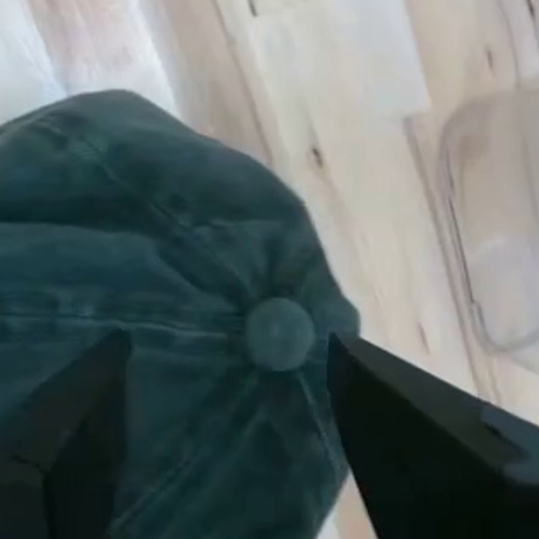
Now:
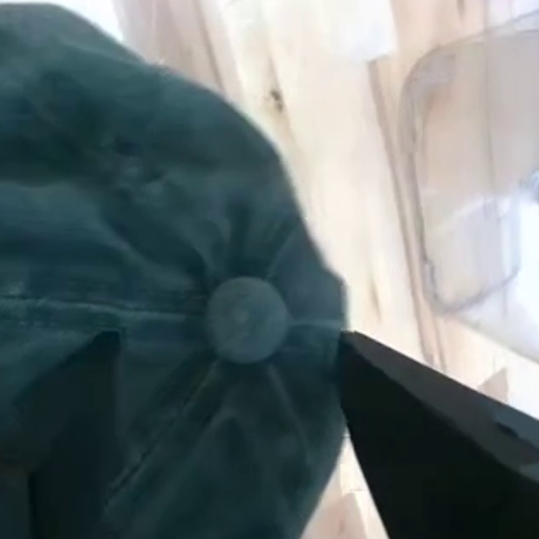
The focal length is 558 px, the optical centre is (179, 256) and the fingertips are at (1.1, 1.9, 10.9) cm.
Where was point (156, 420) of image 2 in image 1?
[203, 422]
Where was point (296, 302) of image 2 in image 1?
[321, 319]
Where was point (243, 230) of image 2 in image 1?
[276, 262]
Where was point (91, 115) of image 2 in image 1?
[151, 177]
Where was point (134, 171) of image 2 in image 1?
[185, 220]
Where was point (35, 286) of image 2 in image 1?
[103, 309]
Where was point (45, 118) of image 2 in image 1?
[115, 180]
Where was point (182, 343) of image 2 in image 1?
[224, 356]
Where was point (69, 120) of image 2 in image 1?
[134, 181]
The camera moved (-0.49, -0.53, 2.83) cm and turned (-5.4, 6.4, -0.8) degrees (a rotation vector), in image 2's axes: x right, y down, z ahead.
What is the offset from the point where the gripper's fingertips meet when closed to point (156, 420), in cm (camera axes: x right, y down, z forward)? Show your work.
In image 1: (203, 422)
Lens distortion: small
Corrected for the turn = (203, 422) rotated by (5.4, -6.4, 0.8) degrees = (139, 366)
Shift in y = 366 - 420 = -54 px
Pixels from centre = 366 - 256 = 110 px
Depth = (focal length * move down - pixels from centre * move ahead) / shift = (558 * (-0.53) - 110 * 2.83) / (-54) = (-295.74 - 311.3) / (-54) = -607.04 / (-54) = 11.2 cm
Right of the camera = (x - centre x) * depth / focal length = (156 - 179) * 11.2 / 558 = -0.5 cm
Down from the camera = (y - centre y) * depth / focal length = (420 - 256) * 11.2 / 558 = 3.3 cm
Offset = (right, down, depth) - fingertips = (-0.5, 3.3, 11.2) - (1.1, 1.9, 10.9) = (-1.6, 1.4, 0.3) cm
Between the fingers? maybe
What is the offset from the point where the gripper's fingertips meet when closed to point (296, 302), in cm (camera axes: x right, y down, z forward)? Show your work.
In image 1: (321, 319)
Lens distortion: small
Corrected for the turn = (321, 319) rotated by (5.4, -6.4, 0.8) degrees = (255, 267)
Shift in x = 255 - 296 = -41 px
Pixels from centre = 255 - 179 = 76 px
Depth = (focal length * move right - pixels from centre * move ahead) / shift = (558 * (-0.49) - 76 * 2.83) / (-41) = (-273.42 - 215.08) / (-41) = -488.5 / (-41) = 11.9 cm
Right of the camera = (x - centre x) * depth / focal length = (296 - 179) * 11.9 / 558 = 2.5 cm
Down from the camera = (y - centre y) * depth / focal length = (302 - 256) * 11.9 / 558 = 1.0 cm
Offset = (right, down, depth) - fingertips = (2.5, 1.0, 11.9) - (1.1, 1.9, 10.9) = (1.4, -0.9, 1.0) cm
Between the fingers? maybe
